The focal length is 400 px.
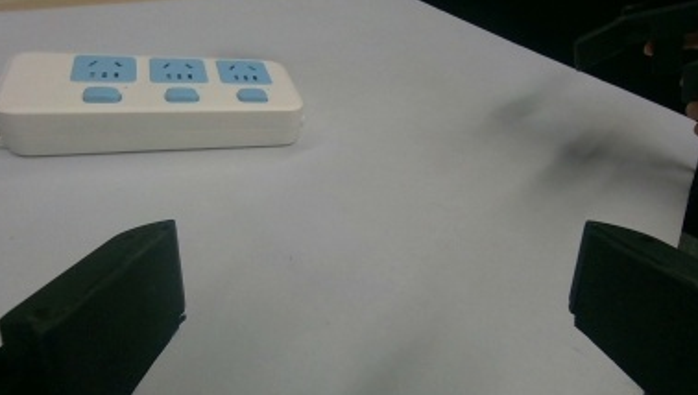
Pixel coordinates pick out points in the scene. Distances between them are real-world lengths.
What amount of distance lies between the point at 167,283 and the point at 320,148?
206mm

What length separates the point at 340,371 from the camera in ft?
0.54

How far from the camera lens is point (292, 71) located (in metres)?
0.36

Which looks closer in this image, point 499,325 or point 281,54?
point 499,325

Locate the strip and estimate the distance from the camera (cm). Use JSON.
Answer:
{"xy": [146, 100], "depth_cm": 22.6}

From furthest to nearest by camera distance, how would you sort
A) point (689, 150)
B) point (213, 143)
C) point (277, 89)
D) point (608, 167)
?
point (689, 150) > point (608, 167) > point (277, 89) > point (213, 143)

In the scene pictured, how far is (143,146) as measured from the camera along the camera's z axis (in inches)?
9.08

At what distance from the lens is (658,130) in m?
0.45

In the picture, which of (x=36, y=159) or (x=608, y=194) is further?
(x=608, y=194)

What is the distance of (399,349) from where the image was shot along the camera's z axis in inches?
6.98

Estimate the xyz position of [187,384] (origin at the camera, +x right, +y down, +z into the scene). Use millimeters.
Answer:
(-61, 70, 146)

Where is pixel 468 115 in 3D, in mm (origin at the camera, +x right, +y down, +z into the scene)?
(108, -75, 369)

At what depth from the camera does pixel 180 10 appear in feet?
1.32

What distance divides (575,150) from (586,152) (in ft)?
0.04

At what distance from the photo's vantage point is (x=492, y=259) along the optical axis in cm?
23.5

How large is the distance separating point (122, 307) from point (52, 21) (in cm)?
37.7

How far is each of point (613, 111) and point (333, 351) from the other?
1.486ft

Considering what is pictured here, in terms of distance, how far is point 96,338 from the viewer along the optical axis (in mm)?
60
